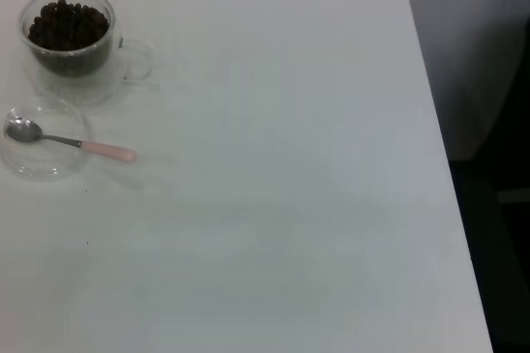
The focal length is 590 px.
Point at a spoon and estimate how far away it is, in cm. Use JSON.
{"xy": [22, 130], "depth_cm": 55.9}
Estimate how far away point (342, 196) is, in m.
0.54
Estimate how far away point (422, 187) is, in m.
0.55
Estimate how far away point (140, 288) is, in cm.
49.0
